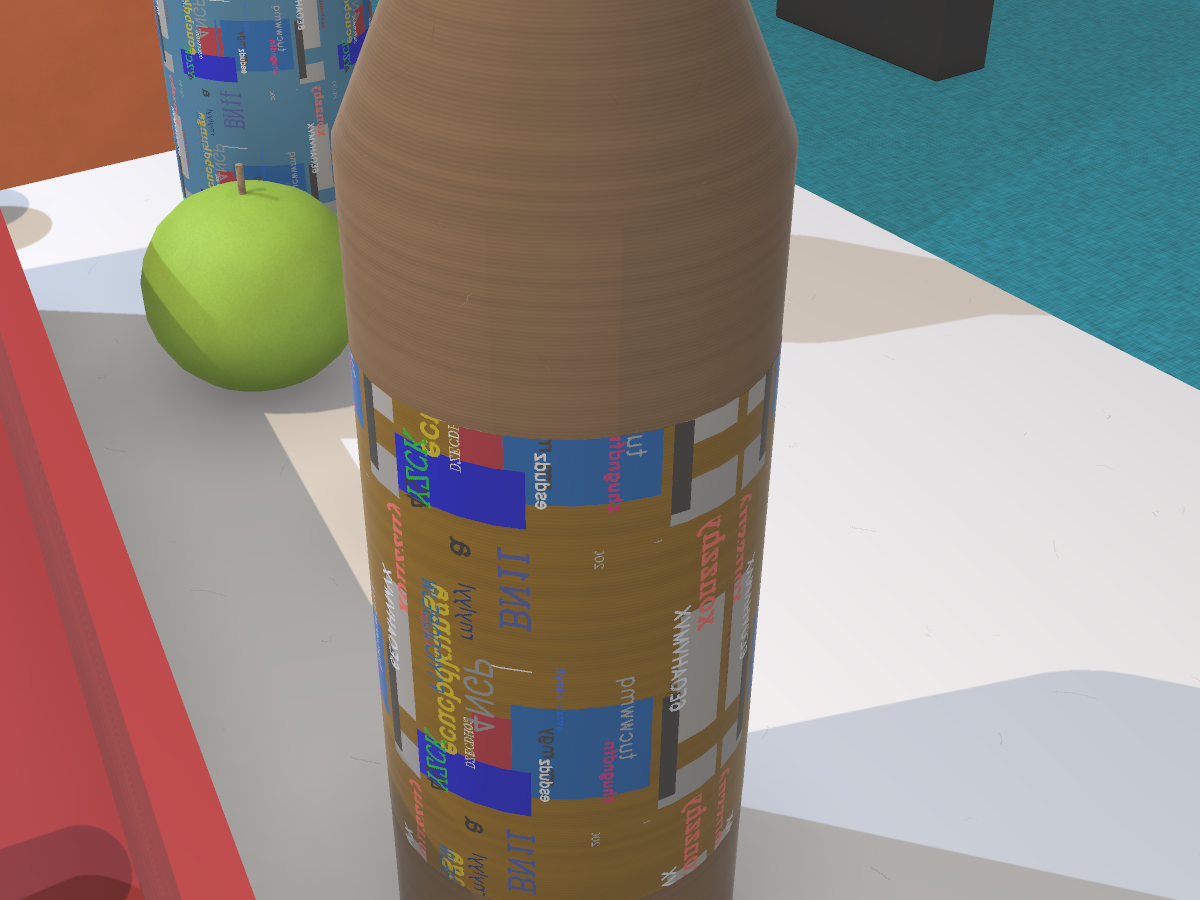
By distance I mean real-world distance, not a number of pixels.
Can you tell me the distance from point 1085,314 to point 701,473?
235.2 cm

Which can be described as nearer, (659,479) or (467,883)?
(659,479)

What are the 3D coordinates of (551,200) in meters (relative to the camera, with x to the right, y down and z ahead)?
(-0.007, -0.036, 0.219)

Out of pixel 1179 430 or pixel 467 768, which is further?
pixel 1179 430

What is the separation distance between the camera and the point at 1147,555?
1.521ft

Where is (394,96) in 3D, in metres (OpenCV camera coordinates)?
(-0.030, -0.052, 0.227)

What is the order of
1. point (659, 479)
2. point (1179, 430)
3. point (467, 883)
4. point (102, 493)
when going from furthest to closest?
point (1179, 430), point (467, 883), point (102, 493), point (659, 479)

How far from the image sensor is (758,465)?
267 millimetres

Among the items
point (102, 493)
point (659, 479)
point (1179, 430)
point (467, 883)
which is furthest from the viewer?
point (1179, 430)

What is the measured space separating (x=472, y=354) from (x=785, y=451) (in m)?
0.287

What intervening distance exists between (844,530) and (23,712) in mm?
240

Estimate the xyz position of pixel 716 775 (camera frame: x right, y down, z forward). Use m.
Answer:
(0.023, 0.064, 0.300)

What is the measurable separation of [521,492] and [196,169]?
0.354m

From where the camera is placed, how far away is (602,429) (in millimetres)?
240

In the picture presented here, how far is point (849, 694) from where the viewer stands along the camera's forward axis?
0.411 metres

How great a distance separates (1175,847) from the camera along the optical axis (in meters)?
0.368

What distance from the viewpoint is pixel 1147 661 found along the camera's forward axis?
0.424 m

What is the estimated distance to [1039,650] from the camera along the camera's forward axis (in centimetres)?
42.7

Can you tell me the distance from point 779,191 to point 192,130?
1.185 feet

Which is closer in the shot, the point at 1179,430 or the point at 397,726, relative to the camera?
the point at 397,726

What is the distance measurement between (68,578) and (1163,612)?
0.301m

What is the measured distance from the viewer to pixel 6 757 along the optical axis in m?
0.385

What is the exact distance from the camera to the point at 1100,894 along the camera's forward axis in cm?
35.6
